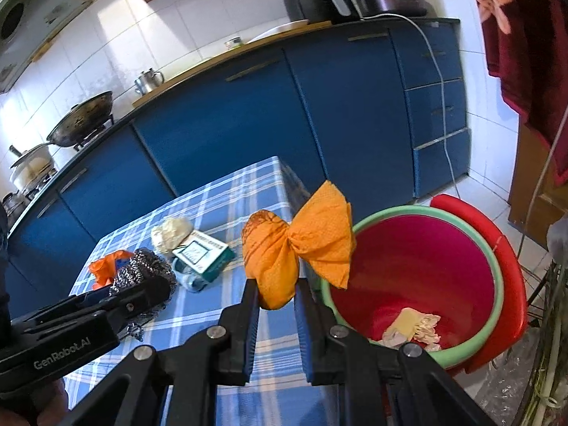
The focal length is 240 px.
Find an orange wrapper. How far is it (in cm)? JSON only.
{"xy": [294, 254], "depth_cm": 12.0}
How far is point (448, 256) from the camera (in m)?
0.311
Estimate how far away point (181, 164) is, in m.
0.657
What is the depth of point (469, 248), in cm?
26.5
